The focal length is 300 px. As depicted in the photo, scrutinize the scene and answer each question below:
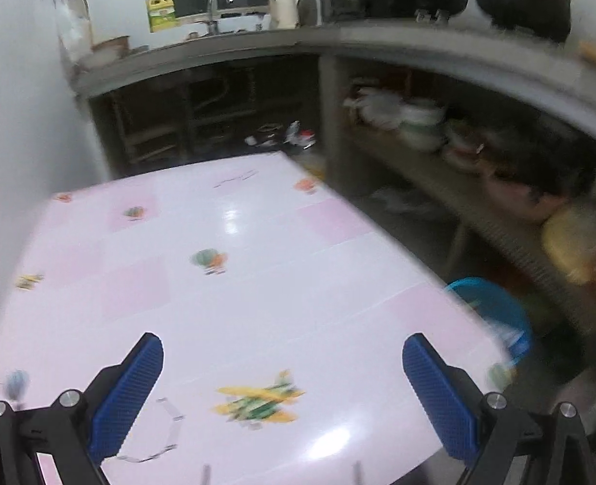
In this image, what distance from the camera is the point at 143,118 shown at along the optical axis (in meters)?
1.377

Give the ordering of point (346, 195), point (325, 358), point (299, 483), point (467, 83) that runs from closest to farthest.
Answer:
point (299, 483) < point (325, 358) < point (467, 83) < point (346, 195)

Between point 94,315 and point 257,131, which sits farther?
point 257,131

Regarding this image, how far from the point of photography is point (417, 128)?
0.834m

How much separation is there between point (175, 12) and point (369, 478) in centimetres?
193.9

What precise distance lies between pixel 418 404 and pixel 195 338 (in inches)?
8.10

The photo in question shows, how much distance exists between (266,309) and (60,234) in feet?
1.408

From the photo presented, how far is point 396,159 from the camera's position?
35.09 inches

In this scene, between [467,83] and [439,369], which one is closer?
[439,369]

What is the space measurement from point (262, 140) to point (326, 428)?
1258 millimetres

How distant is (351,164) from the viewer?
122.3 cm

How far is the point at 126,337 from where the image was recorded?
25.5 centimetres

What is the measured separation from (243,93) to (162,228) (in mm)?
1210

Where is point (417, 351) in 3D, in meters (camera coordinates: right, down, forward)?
(0.043, 0.038, 0.096)

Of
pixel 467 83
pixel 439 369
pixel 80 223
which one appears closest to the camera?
pixel 439 369

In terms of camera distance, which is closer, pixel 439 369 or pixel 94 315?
pixel 439 369

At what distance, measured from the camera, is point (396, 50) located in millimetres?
623

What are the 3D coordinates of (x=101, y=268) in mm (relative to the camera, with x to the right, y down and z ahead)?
(-266, 33, 339)

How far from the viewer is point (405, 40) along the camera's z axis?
21.40 inches

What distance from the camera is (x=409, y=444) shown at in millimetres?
170

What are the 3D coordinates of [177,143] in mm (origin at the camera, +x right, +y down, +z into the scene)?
(-668, -563, 1505)

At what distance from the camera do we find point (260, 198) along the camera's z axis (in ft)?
1.494

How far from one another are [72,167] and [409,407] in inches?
43.48
